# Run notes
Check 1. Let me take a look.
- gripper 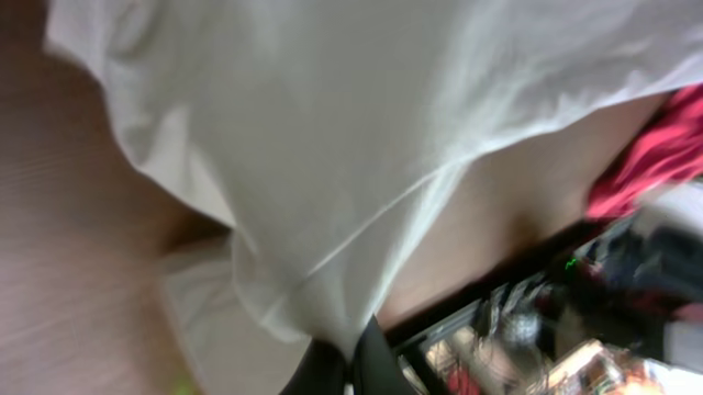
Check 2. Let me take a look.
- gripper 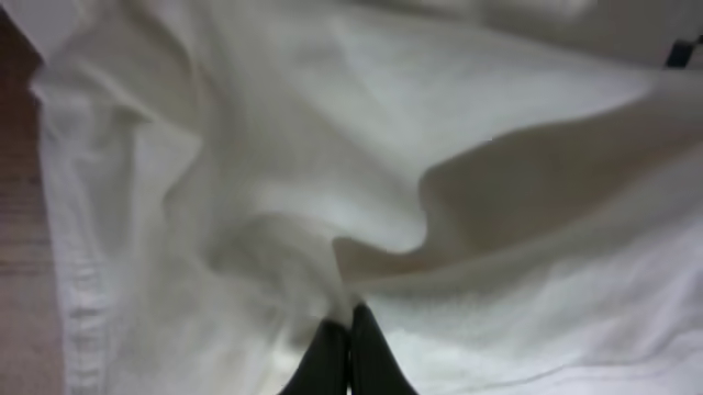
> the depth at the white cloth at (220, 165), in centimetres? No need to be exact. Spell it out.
ten centimetres
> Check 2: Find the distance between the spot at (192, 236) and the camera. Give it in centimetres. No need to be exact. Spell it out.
ten centimetres
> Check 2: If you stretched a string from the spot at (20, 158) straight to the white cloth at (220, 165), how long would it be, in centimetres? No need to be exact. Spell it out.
five centimetres
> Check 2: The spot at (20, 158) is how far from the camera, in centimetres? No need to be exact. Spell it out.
nine centimetres
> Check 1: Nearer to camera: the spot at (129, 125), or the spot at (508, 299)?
the spot at (129, 125)
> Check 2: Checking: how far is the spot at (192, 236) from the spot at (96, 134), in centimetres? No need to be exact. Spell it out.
four centimetres
